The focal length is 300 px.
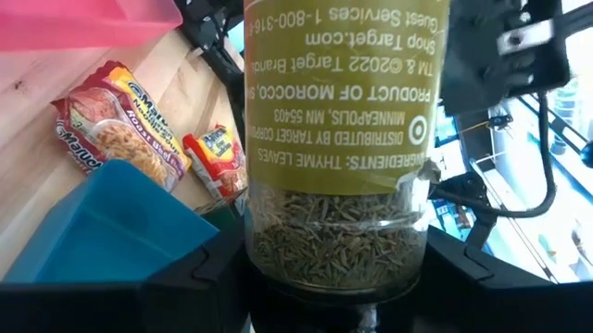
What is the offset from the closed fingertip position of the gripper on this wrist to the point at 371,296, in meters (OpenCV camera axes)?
(0.006, 0.009, -0.043)

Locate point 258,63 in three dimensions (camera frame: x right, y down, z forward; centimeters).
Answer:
(-0.9, -2.4, 6.8)

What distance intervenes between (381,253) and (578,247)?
4166mm

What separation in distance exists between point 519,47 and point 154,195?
0.27 meters

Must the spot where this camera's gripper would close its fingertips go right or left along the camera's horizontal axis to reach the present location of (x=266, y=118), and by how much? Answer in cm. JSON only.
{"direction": "left", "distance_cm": 1.7}

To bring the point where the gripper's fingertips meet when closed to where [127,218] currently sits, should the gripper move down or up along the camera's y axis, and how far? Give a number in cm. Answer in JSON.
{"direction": "down", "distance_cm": 2.6}

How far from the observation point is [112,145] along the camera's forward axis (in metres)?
0.26

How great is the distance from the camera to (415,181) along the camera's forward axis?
0.224 feet

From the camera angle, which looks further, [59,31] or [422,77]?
[59,31]

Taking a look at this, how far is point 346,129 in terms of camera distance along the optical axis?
0.202 feet

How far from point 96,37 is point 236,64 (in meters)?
0.34

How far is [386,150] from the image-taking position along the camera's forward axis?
6.3 cm

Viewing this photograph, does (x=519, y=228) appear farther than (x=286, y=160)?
Yes

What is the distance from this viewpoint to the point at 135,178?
0.793 feet

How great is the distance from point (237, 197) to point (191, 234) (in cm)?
6.2

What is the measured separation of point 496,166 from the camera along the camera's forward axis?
11.283 feet

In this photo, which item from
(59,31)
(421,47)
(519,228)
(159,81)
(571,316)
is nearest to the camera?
(571,316)

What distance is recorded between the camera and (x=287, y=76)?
63mm

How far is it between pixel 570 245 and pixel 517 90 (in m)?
4.04

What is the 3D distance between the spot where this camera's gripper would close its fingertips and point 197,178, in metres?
0.33

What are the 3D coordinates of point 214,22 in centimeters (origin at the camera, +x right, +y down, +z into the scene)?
(-15.4, -26.9, 54.7)

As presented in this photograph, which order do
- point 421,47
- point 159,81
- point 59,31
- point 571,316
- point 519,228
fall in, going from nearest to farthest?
1. point 571,316
2. point 421,47
3. point 59,31
4. point 159,81
5. point 519,228

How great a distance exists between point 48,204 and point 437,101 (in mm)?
281

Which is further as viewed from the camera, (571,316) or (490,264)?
(490,264)

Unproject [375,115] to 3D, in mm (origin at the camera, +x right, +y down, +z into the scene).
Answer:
(16, -11, 61)

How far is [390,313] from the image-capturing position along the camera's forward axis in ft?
0.23

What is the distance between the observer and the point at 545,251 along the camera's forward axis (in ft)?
10.51
